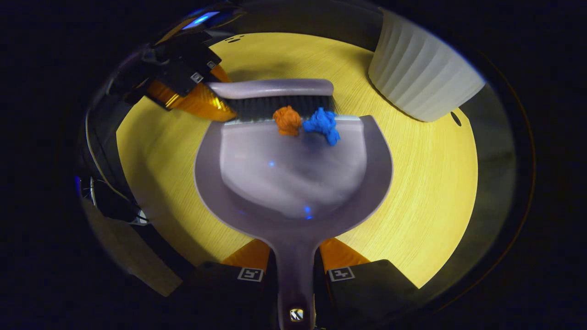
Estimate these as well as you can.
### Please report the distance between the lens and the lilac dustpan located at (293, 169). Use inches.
6.8 in

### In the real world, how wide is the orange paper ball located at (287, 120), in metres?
0.030 m

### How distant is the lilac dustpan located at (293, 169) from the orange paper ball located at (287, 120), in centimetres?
6.5 cm

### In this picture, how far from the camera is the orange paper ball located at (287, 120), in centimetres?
15.7 cm

